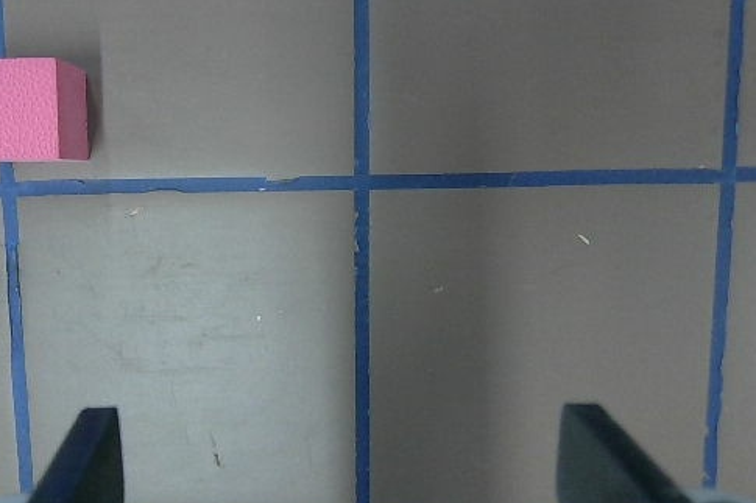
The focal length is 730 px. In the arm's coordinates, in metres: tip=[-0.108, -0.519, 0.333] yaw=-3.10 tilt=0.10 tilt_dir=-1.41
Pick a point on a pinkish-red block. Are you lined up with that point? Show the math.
Pinkish-red block: pixel (22, 105)
Going straight down, the gripper lands at: (322, 248)
Gap right in the image ≈ -0.176 m
Gap up in the image ≈ 0.094 m
Image right, in the arm's axes = (cos(yaw), sin(yaw)) = (cos(-3.10), sin(-3.10)) = (-0.999, -0.042)
Image up, in the arm's axes = (-sin(yaw), cos(yaw)) = (0.042, -0.999)
Move = gap right × image right + gap up × image up = -0.176 × (-0.999, -0.042) + 0.094 × (0.042, -0.999) = (0.180, -0.087) m
Goal = tip + move = (-0.108, -0.519) + (0.180, -0.087) = (0.072, -0.606) m
Length of the move = √(0.180² + (-0.087)²) = 0.200 m
Lined up (within 0.02 m)? 0.200 ≥ 0.02, so no
